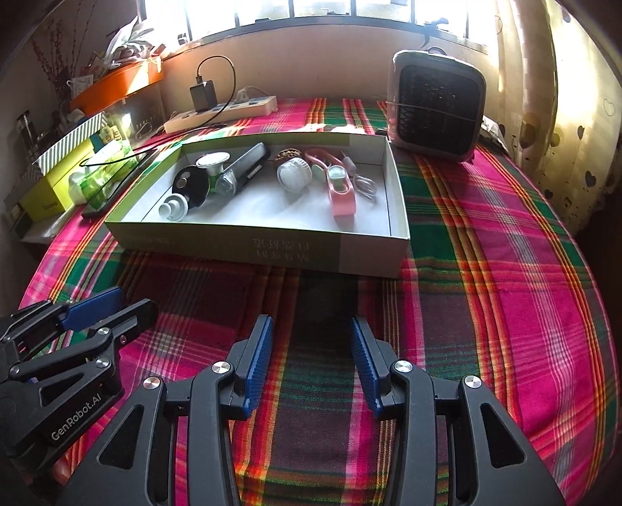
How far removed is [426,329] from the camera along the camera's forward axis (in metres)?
0.12

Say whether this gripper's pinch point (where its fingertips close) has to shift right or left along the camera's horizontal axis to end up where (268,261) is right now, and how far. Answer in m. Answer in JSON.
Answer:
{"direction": "left", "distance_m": 0.028}

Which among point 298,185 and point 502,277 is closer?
point 502,277

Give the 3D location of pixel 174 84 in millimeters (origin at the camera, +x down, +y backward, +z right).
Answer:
(-489, -447, -375)

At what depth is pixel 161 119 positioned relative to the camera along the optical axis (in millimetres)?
496

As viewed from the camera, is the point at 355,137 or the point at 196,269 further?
the point at 355,137

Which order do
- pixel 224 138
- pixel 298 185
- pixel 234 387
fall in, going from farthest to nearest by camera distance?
1. pixel 224 138
2. pixel 298 185
3. pixel 234 387

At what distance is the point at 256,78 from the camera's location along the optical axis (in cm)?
45.3

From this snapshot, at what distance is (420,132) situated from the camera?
22.7 centimetres

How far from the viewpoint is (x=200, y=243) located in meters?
0.15

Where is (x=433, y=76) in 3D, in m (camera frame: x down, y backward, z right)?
(-0.197, -0.172, 0.132)

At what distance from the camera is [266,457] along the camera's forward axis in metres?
0.09

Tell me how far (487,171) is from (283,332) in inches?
12.57

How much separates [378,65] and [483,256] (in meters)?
0.51

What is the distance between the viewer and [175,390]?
67mm

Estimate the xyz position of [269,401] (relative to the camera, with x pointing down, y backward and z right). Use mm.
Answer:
(71, -105, -20)

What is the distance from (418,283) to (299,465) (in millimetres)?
127

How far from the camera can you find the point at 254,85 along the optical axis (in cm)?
46.7

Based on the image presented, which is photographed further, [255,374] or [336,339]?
[336,339]

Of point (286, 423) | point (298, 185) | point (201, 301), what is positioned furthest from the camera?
point (298, 185)

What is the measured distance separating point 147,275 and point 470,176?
0.35 metres

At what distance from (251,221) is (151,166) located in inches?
10.39

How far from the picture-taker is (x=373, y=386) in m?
0.07

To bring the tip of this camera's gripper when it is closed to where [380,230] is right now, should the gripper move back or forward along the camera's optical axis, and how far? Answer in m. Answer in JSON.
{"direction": "forward", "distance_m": 0.042}

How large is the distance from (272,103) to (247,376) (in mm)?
479

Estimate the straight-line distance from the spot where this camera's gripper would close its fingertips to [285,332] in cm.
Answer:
1.5

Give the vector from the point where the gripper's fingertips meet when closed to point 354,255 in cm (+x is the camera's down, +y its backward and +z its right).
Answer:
(-4.0, -0.3, 2.4)
